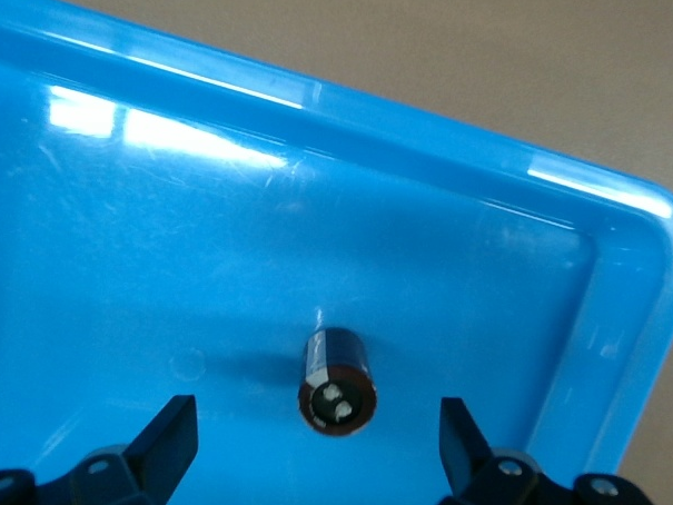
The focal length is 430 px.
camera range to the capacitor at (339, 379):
16.0 centimetres
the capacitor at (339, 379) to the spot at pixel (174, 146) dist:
11.7 centimetres
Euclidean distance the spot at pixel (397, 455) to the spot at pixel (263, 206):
13.8 centimetres
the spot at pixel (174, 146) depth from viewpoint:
18.2 centimetres
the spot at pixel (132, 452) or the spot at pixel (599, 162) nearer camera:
The spot at pixel (132, 452)
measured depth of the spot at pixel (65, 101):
17.7 centimetres
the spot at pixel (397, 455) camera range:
21.2 centimetres
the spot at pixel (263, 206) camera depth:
18.8 centimetres
